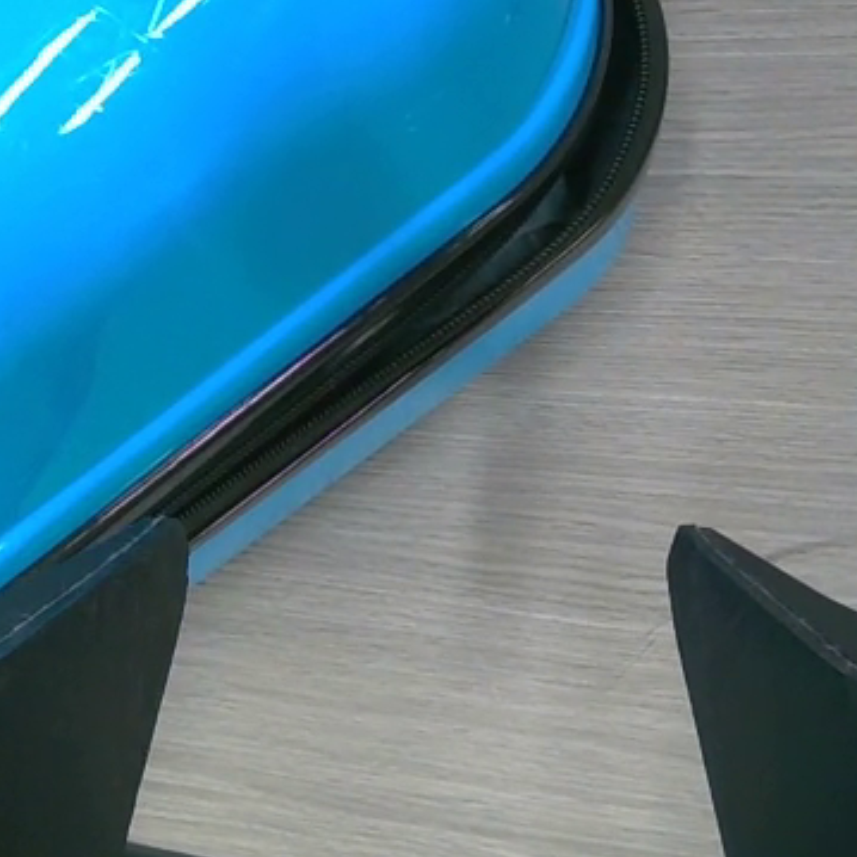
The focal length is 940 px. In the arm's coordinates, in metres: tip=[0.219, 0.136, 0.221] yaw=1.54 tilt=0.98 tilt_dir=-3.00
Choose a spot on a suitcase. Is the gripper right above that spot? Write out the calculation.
Suitcase: pixel (113, 189)
Going straight down, the gripper lands at: (566, 522)
Gap right in the picture ≈ -0.060 m
Gap up in the picture ≈ 0.062 m
Picture right, in the arm's axes = (cos(yaw), sin(yaw)) = (cos(1.54), sin(1.54)) = (0.031, 1.000)
Picture up, in the arm's axes = (-sin(yaw), cos(yaw)) = (-1.000, 0.031)
Move = gap right * picture right + gap up * picture up = -0.060 * (0.031, 1.000) + 0.062 * (-1.000, 0.031) = (-0.064, -0.058) m
New position = tip + move = (0.219, 0.136) + (-0.064, -0.058) = (0.155, 0.078) m
Length of the move = sqrt((-0.064)^2 + (-0.058)^2) = 0.086 m
Lined up (within 0.02 m)? 0.086 >= 0.02, so no
